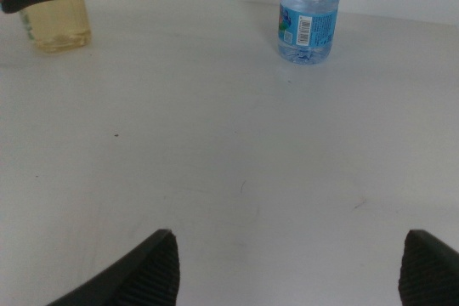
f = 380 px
Where does the bottle at pixel <307, 15> lie vertically with respect to the gripper's line of approach, according to the wrist camera? Tell me briefly.
About 65 mm up.
Checking: how far is the bottle at pixel <307, 15> from my camera right now? Answer in a sentence.
I'd estimate 432 mm.
Which side would I find the bottle at pixel <307, 15> on relative to my fingers, left or right? Tell me briefly.
The bottle at pixel <307, 15>? right.
